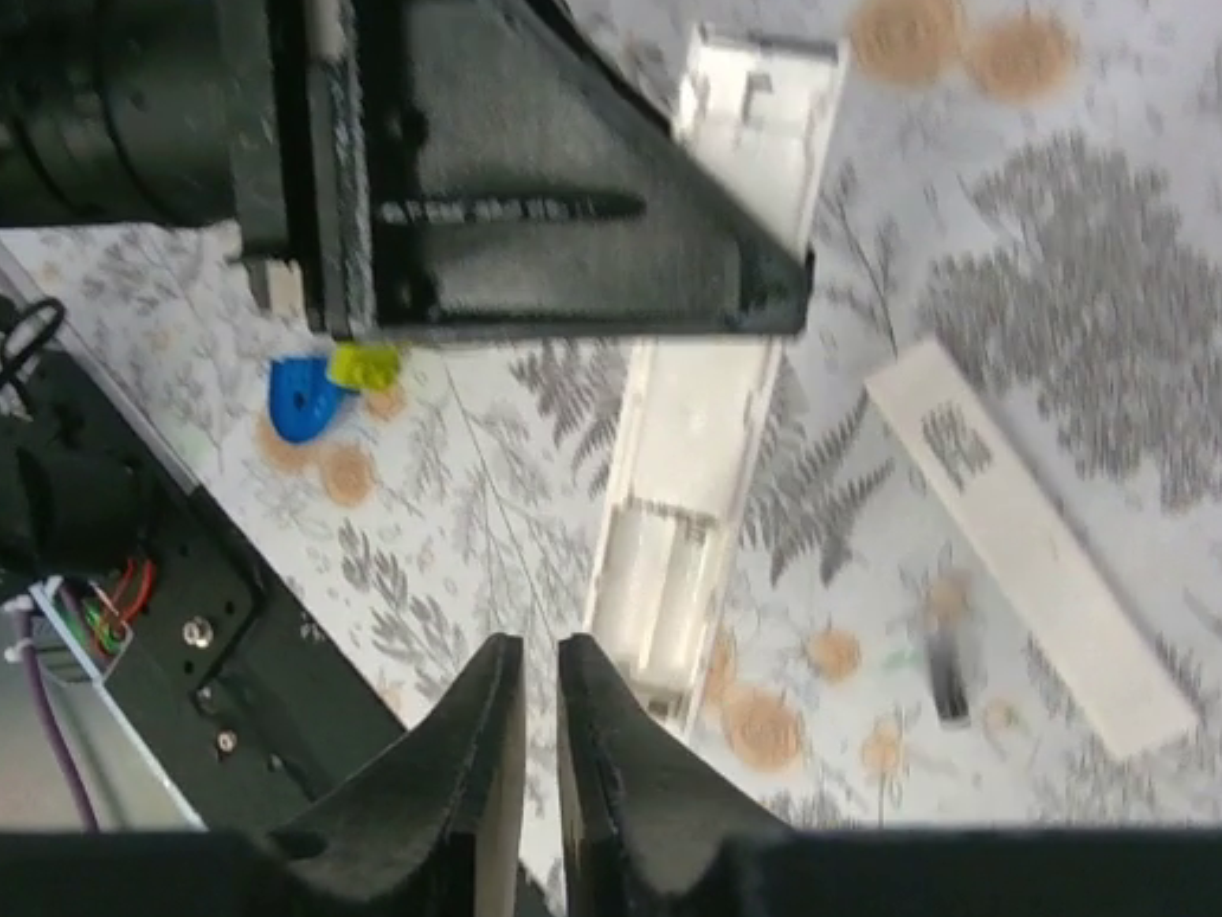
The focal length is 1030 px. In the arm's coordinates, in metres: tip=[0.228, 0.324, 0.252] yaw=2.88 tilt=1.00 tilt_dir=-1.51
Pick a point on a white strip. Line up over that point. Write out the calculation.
White strip: pixel (1109, 669)
Going straight down, the gripper lands at: (709, 629)
Gap right in the picture: about 0.081 m
Gap up in the picture: about -0.019 m
Picture right, in the arm's axes = (cos(yaw), sin(yaw)) = (cos(2.88), sin(2.88)) = (-0.966, 0.259)
Picture up, in the arm's axes = (-sin(yaw), cos(yaw)) = (-0.259, -0.966)
Move = gap right * picture right + gap up * picture up = 0.081 * (-0.966, 0.259) + (-0.019) * (-0.259, -0.966) = (-0.073, 0.039) m
New position = tip + move = (0.228, 0.324) + (-0.073, 0.039) = (0.155, 0.363) m
Length of the move = sqrt((-0.073)^2 + 0.039^2) = 0.083 m
Lined up before the move (within 0.02 m)? 0.083 >= 0.02, so no
